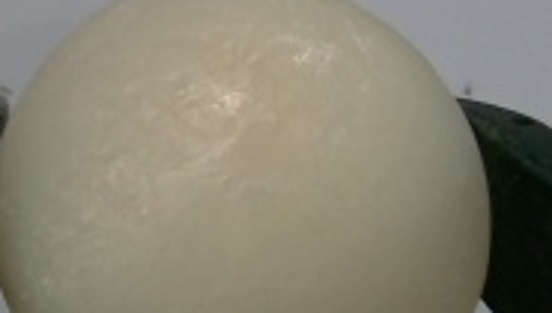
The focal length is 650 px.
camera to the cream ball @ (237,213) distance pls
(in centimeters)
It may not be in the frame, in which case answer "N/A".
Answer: 7.2 cm
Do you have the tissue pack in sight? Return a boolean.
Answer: false
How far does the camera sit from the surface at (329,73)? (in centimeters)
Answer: 7.9 cm
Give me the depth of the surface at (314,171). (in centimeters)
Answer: 7.5 cm
